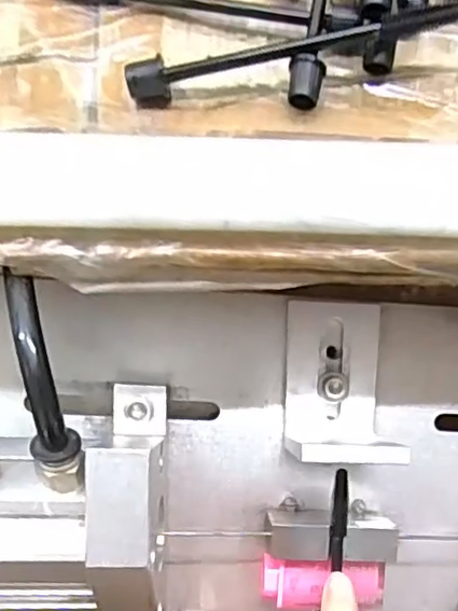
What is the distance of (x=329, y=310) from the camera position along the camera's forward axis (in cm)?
27.0

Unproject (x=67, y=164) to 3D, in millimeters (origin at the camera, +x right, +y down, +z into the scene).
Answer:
(-44, -37, 205)

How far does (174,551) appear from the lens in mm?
265

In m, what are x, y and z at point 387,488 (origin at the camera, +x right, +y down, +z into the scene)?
(0.067, 0.077, 0.270)

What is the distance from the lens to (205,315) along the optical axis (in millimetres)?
275

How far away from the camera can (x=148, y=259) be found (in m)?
0.205

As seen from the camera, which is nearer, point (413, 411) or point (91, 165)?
point (91, 165)

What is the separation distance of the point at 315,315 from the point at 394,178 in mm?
81

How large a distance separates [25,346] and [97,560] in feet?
0.224

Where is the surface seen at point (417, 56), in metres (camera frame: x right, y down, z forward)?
(0.060, -0.076, 0.227)

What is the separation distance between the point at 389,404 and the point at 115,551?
0.426ft

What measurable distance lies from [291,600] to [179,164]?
162mm

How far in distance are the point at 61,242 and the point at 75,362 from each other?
0.078m

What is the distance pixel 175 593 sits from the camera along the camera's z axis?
0.865 ft

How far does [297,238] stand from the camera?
20.1 cm

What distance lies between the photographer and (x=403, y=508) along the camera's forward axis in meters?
0.269

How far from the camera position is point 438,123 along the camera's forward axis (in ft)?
0.703

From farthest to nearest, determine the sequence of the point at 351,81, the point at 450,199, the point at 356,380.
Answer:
the point at 356,380 > the point at 351,81 > the point at 450,199

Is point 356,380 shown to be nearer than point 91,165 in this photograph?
No

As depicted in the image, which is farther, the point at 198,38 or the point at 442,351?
the point at 442,351

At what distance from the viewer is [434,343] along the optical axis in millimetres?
275

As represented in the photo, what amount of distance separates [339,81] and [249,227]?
0.062m

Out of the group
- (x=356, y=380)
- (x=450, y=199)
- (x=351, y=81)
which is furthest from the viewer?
(x=356, y=380)
